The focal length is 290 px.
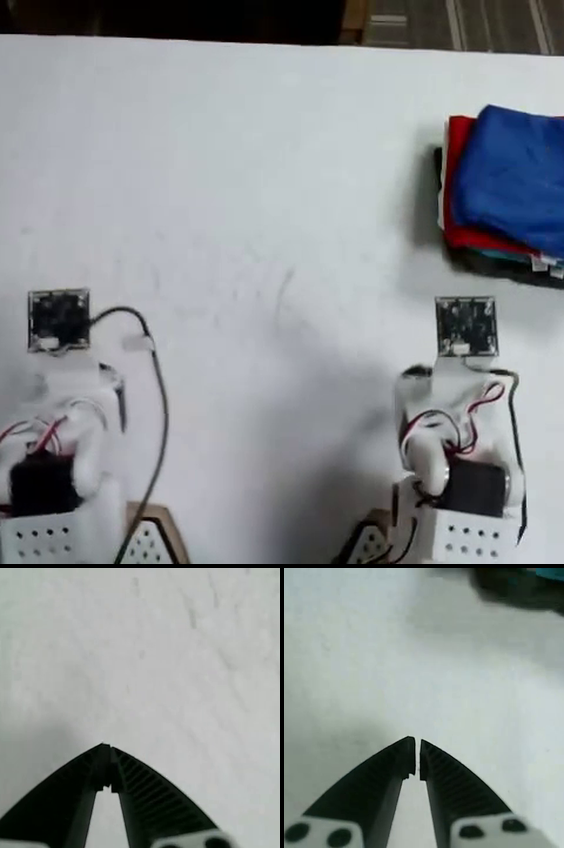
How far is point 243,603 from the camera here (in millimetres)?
186

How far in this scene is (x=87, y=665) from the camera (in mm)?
173

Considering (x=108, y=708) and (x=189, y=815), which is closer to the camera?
(x=189, y=815)

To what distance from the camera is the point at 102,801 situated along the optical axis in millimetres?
152

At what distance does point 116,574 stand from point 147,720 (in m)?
0.099

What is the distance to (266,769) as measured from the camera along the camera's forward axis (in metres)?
0.161

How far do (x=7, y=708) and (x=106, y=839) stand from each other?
0.298ft

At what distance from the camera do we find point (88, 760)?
119mm

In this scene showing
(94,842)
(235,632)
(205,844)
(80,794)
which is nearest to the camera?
(205,844)

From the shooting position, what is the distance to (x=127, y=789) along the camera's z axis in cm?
9.9

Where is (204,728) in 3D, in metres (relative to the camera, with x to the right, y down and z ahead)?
(0.036, 0.012, 0.165)

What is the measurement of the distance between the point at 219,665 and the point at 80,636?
8.6cm

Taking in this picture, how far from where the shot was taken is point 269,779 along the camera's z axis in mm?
159

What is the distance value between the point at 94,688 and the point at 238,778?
0.094 meters

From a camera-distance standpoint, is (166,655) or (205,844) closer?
(205,844)

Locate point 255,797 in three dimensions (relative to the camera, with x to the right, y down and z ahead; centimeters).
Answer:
(6.1, 4.7, 15.7)

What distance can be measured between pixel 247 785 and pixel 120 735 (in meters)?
0.073

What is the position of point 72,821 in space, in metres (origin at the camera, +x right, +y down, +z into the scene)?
(-0.020, 0.034, 0.085)

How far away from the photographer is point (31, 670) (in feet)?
0.561

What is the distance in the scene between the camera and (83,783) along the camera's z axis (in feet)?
0.340

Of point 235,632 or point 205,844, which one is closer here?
point 205,844

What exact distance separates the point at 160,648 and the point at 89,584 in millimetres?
64

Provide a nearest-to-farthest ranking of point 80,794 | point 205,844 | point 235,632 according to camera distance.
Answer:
point 205,844 < point 80,794 < point 235,632
